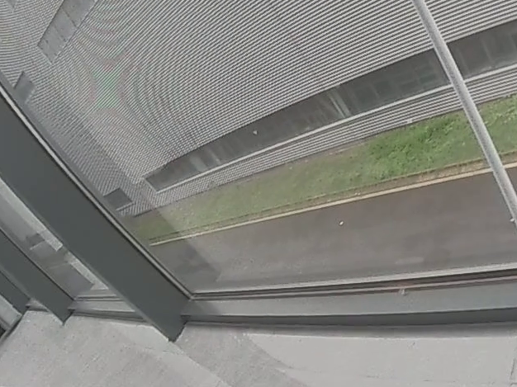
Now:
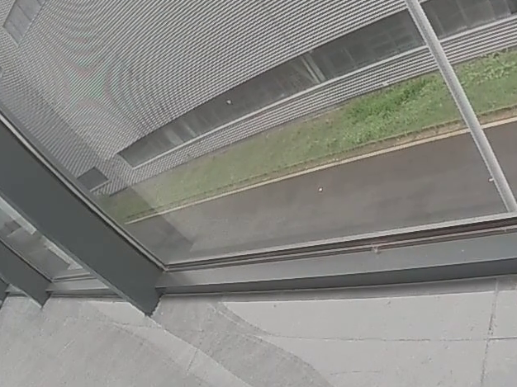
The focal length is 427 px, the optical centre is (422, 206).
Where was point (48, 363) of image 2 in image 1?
[63, 378]
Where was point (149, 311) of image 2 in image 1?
[173, 337]
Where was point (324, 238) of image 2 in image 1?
[346, 269]
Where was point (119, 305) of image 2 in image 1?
[143, 329]
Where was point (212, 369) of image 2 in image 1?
out of view
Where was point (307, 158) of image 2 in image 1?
[332, 191]
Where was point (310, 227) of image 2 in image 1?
[332, 258]
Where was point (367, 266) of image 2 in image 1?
[388, 299]
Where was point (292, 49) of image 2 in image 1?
[321, 85]
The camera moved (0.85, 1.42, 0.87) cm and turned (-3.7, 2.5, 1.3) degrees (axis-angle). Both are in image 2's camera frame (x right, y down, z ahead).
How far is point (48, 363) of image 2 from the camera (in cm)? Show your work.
In image 1: (63, 378)
Lens distortion: too large to triangulate
Estimated depth ≈ 134.5 cm
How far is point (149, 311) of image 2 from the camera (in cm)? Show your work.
In image 1: (173, 337)
Lens distortion: too large to triangulate
Estimated depth ≈ 118.4 cm
